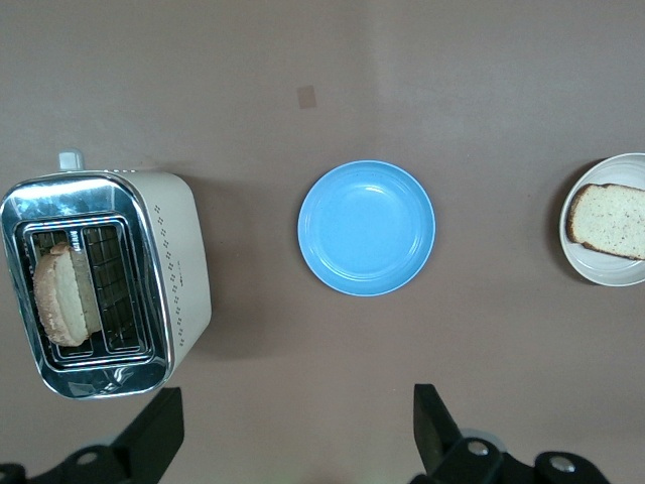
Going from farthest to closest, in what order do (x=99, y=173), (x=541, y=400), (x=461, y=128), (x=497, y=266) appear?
(x=541, y=400)
(x=497, y=266)
(x=461, y=128)
(x=99, y=173)

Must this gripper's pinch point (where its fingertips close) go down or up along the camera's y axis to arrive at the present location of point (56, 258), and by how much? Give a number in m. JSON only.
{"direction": "up", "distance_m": 0.050}

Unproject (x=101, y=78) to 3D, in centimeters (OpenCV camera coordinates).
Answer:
(-31.3, -23.4, 54.0)

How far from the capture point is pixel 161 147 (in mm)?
559

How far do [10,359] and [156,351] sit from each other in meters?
0.367

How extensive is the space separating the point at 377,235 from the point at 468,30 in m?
0.312

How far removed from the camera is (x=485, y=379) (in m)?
0.637

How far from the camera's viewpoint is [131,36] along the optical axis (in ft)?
1.742

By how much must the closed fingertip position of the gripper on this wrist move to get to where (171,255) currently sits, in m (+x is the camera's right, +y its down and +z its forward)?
(-0.167, -0.051, 0.285)

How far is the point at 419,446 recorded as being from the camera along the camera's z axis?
14.1cm

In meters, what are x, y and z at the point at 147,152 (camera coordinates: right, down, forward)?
(-0.257, -0.135, 0.560)

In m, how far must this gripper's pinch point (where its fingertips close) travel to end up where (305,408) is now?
0.520

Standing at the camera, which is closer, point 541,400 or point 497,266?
point 497,266

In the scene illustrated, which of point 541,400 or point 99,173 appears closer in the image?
point 99,173

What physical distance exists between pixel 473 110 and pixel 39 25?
60.9 centimetres

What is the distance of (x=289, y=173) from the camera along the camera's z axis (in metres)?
0.570

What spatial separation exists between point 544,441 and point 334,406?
1.204 feet

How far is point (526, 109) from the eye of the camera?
0.560m

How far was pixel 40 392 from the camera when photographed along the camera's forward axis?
0.624m

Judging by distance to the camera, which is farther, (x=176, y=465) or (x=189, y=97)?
(x=176, y=465)

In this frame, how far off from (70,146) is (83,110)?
55mm

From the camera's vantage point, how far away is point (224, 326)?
2.004 feet

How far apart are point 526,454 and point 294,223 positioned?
0.559 meters

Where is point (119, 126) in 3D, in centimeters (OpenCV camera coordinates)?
(-29.4, -17.1, 55.2)

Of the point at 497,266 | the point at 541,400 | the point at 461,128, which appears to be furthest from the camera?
the point at 541,400

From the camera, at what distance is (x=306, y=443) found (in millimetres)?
653

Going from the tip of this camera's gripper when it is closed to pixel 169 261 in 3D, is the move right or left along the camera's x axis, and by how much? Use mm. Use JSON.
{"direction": "left", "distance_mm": 166}
